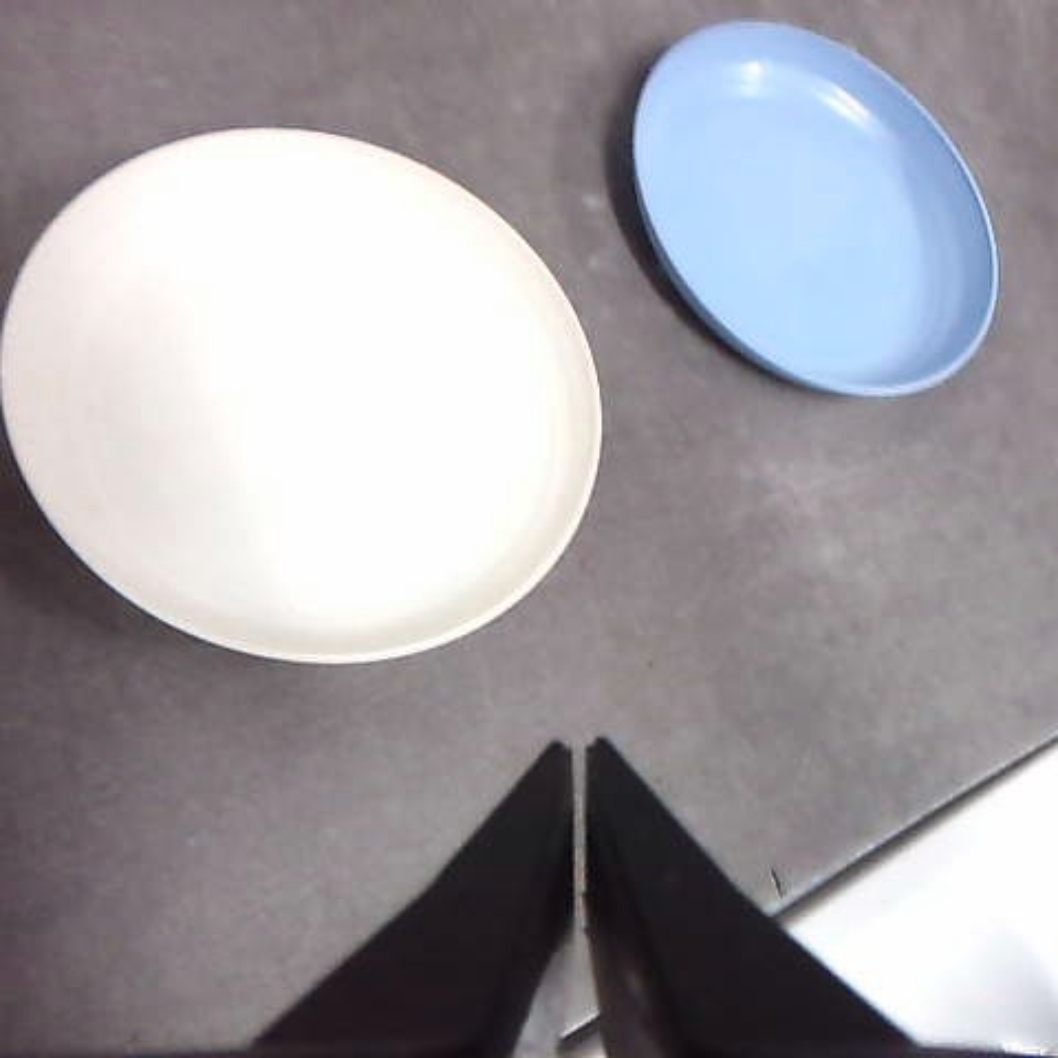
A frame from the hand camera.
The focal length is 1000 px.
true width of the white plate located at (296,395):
20.1 centimetres
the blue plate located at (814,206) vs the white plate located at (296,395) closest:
the white plate
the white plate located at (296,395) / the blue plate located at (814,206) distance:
28.1 centimetres
